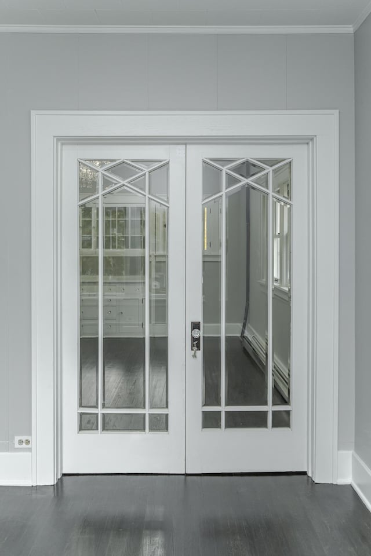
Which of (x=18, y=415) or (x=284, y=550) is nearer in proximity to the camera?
(x=284, y=550)

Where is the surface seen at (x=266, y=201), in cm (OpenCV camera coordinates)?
(51, -48, 296)

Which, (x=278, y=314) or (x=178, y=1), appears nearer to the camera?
(x=178, y=1)

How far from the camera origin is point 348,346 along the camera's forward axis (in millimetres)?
2871

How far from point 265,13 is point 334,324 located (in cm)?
182

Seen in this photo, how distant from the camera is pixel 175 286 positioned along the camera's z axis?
2959 mm

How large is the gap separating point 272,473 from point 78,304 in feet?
5.31

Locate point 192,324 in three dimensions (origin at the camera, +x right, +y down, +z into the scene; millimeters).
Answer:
(46, 293, 2963)

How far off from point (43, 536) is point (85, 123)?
7.35 feet

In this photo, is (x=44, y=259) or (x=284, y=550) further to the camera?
(x=44, y=259)

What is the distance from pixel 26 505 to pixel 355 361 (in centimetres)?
206

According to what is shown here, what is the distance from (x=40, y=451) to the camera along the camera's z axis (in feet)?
9.32

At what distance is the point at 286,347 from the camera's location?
2.98 meters

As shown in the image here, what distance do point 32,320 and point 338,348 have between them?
1.86 meters

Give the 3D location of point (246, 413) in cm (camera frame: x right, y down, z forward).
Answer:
(39, 86, 298)

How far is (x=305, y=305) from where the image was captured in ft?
9.71

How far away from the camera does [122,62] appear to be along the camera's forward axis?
9.20 ft

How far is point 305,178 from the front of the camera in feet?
9.63

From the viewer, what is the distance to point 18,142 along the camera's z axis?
9.25 ft

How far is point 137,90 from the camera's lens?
281 cm

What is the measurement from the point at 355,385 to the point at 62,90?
2501mm
